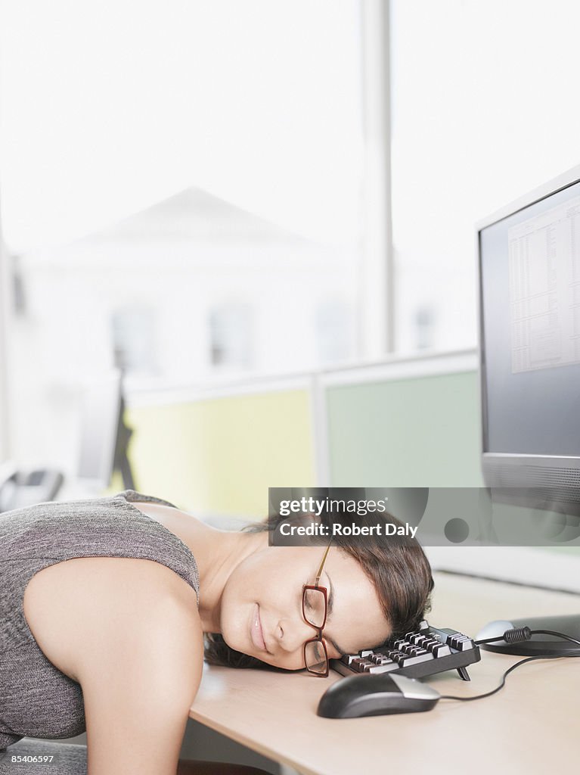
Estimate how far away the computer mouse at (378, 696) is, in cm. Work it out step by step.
Opposite edges: (317, 707), (440, 696)
Actual size ≈ 12.2 cm
Apparent size = √((440 − 317)² + (707 − 696)²) = 123 px
Focal length ≈ 740 px
Distance from the camera = focal length × actual size ÷ apparent size = 740 × 12.2 ÷ 123 = 73.4 cm
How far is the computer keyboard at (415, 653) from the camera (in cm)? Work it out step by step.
Opposite edges: (343, 656), (478, 661)
Actual size ≈ 15.5 cm
Apparent size = √((478 − 343)² + (661 − 656)²) = 135 px
Distance from the camera = focal length × actual size ÷ apparent size = 740 × 15.5 ÷ 135 = 85.0 cm
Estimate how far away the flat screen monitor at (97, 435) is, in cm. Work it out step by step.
Opposite edges: (114, 370), (101, 485)
Actual size ≈ 37.8 cm
Apparent size = √((114 − 101)² + (485 − 370)²) = 116 px
Distance from the camera = focal length × actual size ÷ apparent size = 740 × 37.8 ÷ 116 = 241.1 cm
